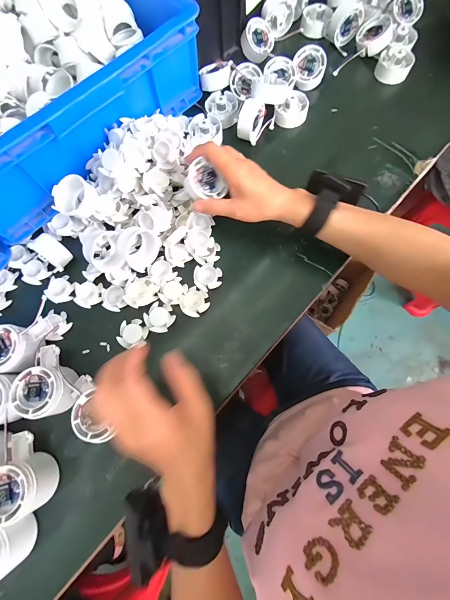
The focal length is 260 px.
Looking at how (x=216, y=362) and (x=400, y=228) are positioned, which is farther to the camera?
(x=216, y=362)

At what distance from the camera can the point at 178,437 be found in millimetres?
221

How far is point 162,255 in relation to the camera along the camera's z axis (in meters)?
0.38

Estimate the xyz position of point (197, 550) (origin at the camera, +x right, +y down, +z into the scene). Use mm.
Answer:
(-24, 218, 229)

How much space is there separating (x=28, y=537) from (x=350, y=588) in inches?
13.00

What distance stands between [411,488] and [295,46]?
2.282ft

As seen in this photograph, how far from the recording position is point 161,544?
0.24 meters

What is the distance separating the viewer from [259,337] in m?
0.36

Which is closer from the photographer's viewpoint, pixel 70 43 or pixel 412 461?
pixel 412 461

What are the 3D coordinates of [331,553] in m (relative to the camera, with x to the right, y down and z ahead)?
(0.069, 0.166, 0.172)

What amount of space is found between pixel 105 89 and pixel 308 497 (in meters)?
0.51

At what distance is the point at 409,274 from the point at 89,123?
467 millimetres

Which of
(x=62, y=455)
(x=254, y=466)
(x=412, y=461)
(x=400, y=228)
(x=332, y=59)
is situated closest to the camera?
(x=412, y=461)

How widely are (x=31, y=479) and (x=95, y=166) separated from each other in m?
0.41

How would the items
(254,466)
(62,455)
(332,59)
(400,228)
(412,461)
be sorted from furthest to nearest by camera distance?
(332,59), (254,466), (62,455), (400,228), (412,461)

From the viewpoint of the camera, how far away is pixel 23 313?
1.307ft

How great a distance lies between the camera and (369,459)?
0.664 ft

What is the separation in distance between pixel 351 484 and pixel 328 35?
68.9 centimetres

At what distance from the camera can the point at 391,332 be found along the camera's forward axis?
1051 millimetres

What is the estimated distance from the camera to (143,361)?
22.9cm

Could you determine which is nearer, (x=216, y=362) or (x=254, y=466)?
(x=216, y=362)

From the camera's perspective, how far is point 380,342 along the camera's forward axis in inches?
41.73

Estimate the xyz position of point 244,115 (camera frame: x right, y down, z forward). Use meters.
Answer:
(0.031, -0.284, 0.404)
